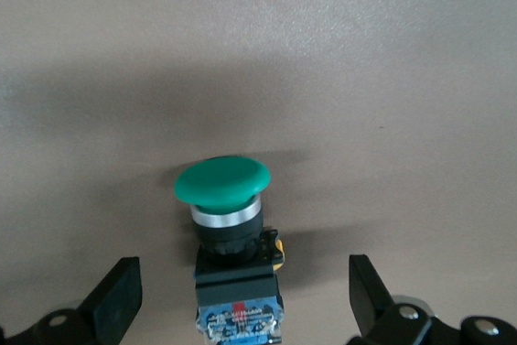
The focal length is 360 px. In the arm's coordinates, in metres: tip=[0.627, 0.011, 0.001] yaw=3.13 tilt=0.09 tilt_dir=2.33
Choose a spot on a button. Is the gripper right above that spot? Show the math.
Button: at (234, 260)
Spot straight below the gripper: (245, 262)
Offset right in the picture ≈ -0.005 m
Offset up in the picture ≈ 0.009 m
Picture right, in the arm's axes = (cos(yaw), sin(yaw)) = (cos(3.13), sin(3.13)) = (-1.000, 0.012)
Picture up, in the arm's axes = (-sin(yaw), cos(yaw)) = (-0.012, -1.000)
Move = offset right · picture right + offset up · picture up = -0.005 · (-1.000, 0.012) + 0.009 · (-0.012, -1.000) = (0.005, -0.009) m
Target = tip + move = (0.627, 0.011) + (0.005, -0.009) = (0.632, 0.002) m
Distance to move = √(0.005² + (-0.009)²) = 0.010 m
Lined up (within 0.02 m)? 0.010 < 0.02, so yes
